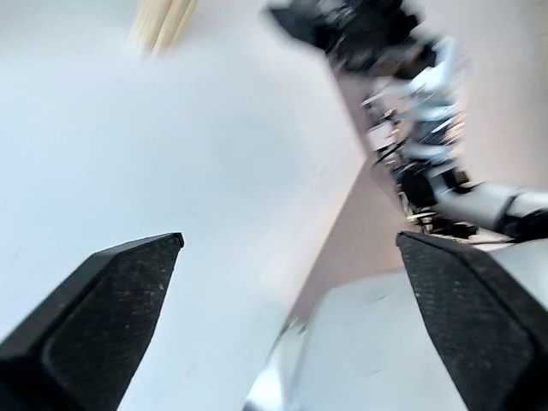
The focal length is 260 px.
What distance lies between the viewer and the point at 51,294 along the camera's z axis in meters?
0.057

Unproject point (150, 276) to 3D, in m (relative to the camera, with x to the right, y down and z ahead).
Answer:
(-0.040, 0.017, 0.079)

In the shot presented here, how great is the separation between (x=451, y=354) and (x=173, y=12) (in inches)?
11.59

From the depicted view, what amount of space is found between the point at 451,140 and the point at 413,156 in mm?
47

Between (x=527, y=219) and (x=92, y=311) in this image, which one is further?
(x=527, y=219)

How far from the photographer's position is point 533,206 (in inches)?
11.19

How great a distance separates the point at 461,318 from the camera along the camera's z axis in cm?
6.6

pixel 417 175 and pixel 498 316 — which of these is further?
pixel 417 175

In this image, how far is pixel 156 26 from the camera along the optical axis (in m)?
0.229

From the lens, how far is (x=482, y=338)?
59 mm

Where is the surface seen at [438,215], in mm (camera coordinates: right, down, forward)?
(224, -9, 368)

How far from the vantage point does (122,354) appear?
0.067m

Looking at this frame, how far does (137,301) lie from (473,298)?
0.285ft

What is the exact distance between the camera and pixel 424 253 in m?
0.081

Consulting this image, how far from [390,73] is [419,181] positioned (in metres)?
0.162

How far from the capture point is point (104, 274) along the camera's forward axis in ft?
0.201

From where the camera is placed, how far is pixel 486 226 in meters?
0.318

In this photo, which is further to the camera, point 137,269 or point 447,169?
point 447,169

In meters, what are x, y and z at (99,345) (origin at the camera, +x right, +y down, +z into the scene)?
(-0.041, 0.028, 0.059)

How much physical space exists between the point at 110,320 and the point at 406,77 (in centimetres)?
32.5
